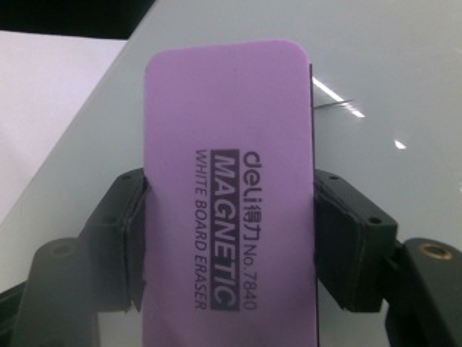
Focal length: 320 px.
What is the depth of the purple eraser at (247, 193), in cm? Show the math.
Physical size ≈ 4.6 cm
Edge pixels: (149, 193), (312, 193)
Apparent size = 312 - 149 = 163 px
Distance = focal length · physical size / apparent size = 320 · 4.6 / 163 = 9.0 cm
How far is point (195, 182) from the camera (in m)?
0.09
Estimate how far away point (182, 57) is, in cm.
9.2
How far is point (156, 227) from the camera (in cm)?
9.1
